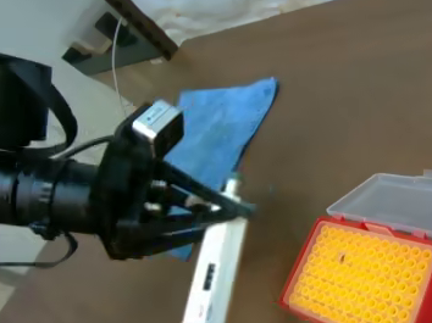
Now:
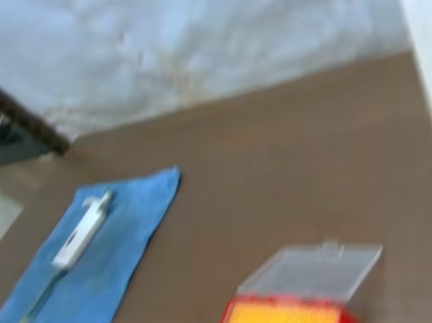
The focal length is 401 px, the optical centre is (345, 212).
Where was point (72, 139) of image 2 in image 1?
[179, 42]
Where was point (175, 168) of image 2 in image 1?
[272, 77]
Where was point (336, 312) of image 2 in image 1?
out of view
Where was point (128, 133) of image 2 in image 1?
[230, 38]
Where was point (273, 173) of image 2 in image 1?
[375, 88]
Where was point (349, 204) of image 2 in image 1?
out of view
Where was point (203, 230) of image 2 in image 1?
[296, 144]
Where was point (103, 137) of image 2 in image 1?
[206, 41]
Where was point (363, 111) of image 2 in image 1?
out of view
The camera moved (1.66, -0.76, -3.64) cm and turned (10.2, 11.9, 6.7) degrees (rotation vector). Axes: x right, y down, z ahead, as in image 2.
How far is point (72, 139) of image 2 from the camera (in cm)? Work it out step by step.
Match in image 1: (179, 42)
Lens distortion: small
Corrected for the turn = (179, 42) rotated by (-10.2, -11.9, -6.7) degrees = (67, 133)
Shift in y = 133 - 139 = -6 px, too small to triangulate
Depth by eye ≈ 95.4 cm
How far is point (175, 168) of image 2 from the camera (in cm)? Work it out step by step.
Match in image 1: (272, 77)
Lens distortion: small
Corrected for the turn = (272, 77) rotated by (-10.2, -11.9, -6.7) degrees = (174, 161)
Shift in y = 161 - 168 = -7 px, too small to triangulate
Depth by eye ≈ 64.3 cm
